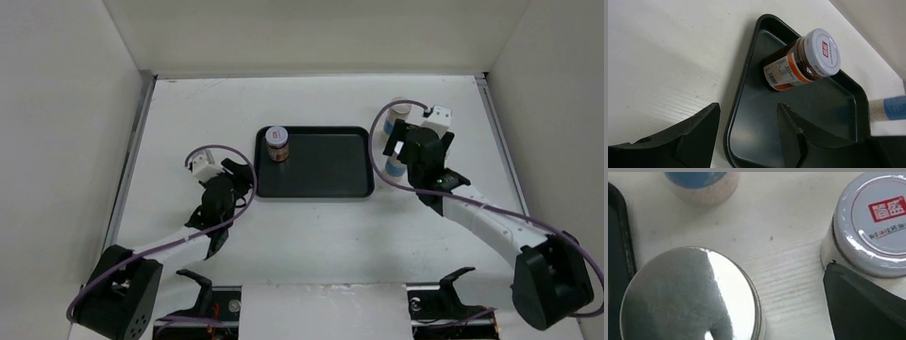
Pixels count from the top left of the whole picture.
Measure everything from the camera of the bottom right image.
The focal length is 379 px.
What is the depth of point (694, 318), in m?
0.153
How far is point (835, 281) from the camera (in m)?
0.134
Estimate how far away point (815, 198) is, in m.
0.321
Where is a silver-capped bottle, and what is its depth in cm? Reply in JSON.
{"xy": [692, 317], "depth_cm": 15.4}
